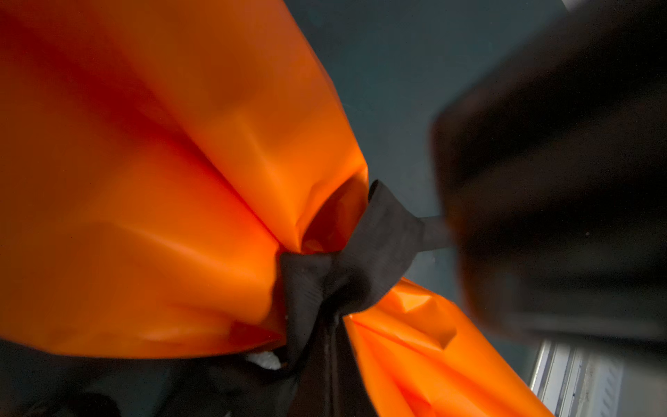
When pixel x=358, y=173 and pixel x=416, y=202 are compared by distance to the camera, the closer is pixel x=358, y=173.
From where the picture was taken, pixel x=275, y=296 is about nine centimetres away.
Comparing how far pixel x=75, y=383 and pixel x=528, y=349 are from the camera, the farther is pixel x=528, y=349.
